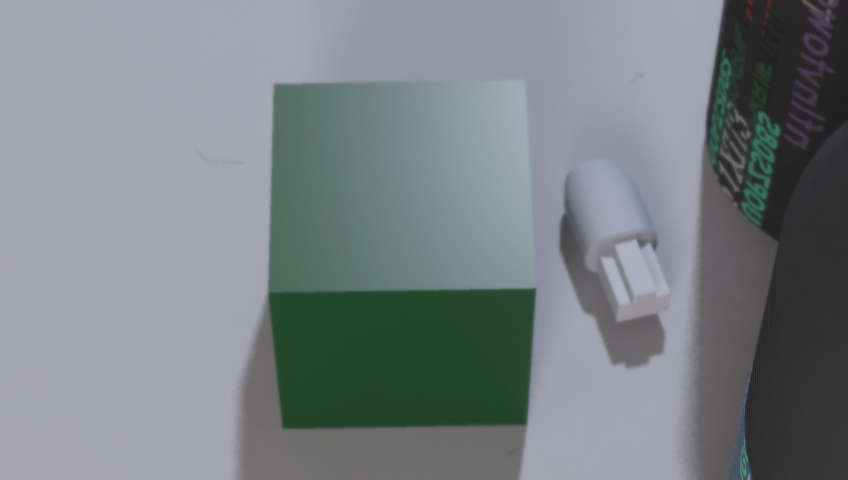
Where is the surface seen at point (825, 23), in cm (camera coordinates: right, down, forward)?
(7.8, -4.2, 44.6)

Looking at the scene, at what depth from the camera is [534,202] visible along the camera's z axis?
520 mm

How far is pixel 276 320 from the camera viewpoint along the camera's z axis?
0.452 metres

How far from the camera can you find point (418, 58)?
0.545 meters

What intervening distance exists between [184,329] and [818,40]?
5.93 inches

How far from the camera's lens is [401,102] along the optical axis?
471mm

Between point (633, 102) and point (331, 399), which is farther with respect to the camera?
point (633, 102)

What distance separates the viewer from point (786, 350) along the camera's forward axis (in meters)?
0.280

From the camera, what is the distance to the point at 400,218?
45.4 cm

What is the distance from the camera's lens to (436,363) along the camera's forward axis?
466mm

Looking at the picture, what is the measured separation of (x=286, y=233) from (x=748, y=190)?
11.1 centimetres

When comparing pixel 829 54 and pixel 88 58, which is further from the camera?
pixel 88 58

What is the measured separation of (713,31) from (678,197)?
0.166 ft

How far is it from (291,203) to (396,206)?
21mm

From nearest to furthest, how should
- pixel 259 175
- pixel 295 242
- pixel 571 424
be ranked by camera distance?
pixel 295 242
pixel 571 424
pixel 259 175

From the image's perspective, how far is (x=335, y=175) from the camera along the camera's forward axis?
460 millimetres

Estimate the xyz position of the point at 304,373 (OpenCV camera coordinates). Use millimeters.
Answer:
(-24, 27, 468)
